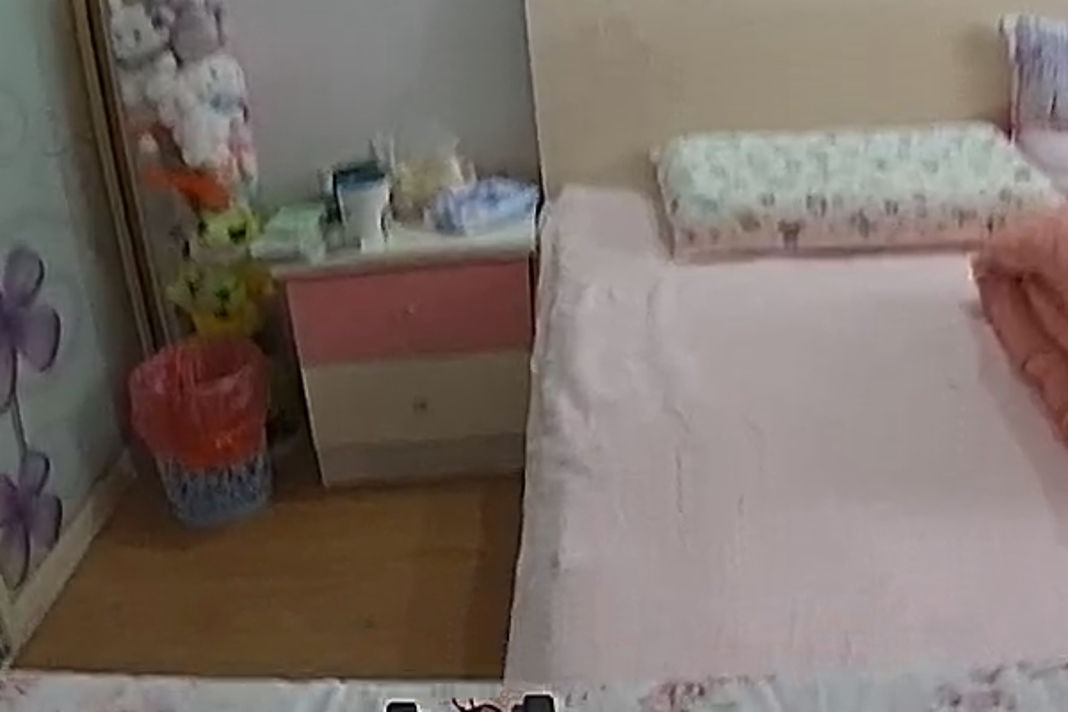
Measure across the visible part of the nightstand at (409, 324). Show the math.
Actual span ≈ 47.1 cm
Edge pixels: (403, 228), (420, 478)
Span in the image = √((420 − 403)² + (478 − 228)²) = 251 px
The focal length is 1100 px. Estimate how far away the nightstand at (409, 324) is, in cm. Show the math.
Depth = focal length × actual span / span in the image = 1100 × 47.1 / 251 = 206.4 cm
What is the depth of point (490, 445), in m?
2.034
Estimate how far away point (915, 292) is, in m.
1.477
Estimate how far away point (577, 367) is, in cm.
138.9
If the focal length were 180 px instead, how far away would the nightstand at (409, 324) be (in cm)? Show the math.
Depth = focal length × actual span / span in the image = 180 × 47.1 / 251 = 33.8 cm
